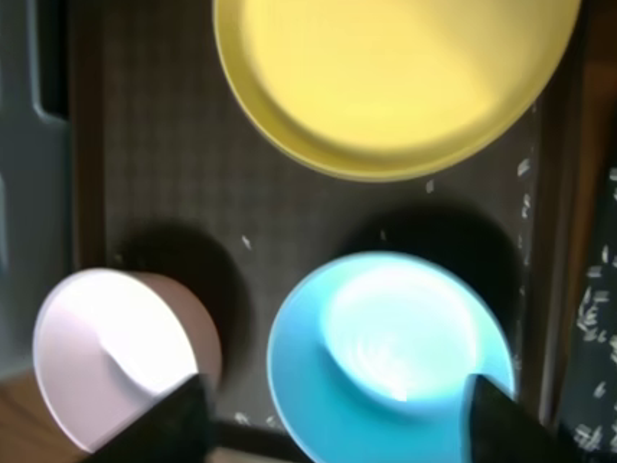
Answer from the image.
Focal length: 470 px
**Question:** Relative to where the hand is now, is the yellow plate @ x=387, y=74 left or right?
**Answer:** right

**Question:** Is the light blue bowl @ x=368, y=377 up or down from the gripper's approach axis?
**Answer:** down

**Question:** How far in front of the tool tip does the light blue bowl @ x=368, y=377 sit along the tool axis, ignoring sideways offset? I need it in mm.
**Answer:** 146 mm

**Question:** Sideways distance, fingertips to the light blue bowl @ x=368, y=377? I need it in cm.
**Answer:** right by 2.0 cm

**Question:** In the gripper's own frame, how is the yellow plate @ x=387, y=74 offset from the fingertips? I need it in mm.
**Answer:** right by 28 mm / up by 49 mm / forward by 198 mm

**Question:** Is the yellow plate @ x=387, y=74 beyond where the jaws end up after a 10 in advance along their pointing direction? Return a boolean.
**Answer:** false

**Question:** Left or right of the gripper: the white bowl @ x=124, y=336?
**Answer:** left

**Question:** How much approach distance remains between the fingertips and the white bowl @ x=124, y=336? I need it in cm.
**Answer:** 19.5 cm

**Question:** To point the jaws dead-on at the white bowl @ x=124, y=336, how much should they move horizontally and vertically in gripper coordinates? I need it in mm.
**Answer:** left by 146 mm / down by 123 mm

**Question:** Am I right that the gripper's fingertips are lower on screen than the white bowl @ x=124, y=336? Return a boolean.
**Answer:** true

